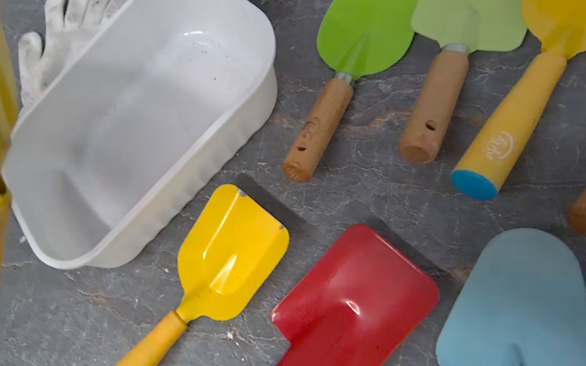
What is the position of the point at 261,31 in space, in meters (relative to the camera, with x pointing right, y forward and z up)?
(-0.027, 0.309, 0.107)

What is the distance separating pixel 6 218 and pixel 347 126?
25.1 centimetres

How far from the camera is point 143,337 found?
302 millimetres

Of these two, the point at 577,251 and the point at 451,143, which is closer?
the point at 577,251

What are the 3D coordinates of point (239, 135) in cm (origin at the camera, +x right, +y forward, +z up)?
(-4.5, 31.9, 3.5)

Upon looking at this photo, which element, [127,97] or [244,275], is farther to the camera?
[127,97]

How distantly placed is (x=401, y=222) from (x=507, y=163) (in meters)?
0.067

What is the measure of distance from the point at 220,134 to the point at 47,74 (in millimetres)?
268

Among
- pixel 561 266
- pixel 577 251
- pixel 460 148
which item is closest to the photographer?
pixel 561 266

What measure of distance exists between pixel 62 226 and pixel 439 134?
306 millimetres

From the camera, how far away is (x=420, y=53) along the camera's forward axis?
343 millimetres

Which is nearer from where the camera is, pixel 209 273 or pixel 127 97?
pixel 209 273

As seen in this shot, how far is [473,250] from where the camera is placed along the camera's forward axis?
0.959 feet

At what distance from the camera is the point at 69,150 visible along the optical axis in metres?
0.362

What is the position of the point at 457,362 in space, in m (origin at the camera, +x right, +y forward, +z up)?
(0.089, 0.265, -0.097)

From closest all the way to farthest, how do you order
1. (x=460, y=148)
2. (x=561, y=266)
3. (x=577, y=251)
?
(x=561, y=266) → (x=577, y=251) → (x=460, y=148)

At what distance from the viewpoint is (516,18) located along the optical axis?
1.097ft

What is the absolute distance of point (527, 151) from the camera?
0.306 metres

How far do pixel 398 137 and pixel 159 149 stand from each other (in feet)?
0.653

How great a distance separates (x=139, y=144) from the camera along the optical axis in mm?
363

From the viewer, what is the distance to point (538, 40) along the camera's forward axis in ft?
1.084

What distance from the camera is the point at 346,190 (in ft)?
1.040

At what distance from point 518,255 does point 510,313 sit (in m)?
0.031
